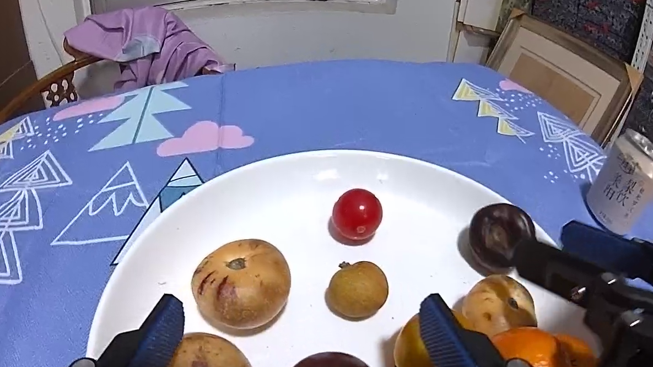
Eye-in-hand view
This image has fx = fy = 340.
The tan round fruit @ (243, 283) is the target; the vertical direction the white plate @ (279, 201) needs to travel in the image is down.
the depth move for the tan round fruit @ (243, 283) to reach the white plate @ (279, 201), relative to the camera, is farther
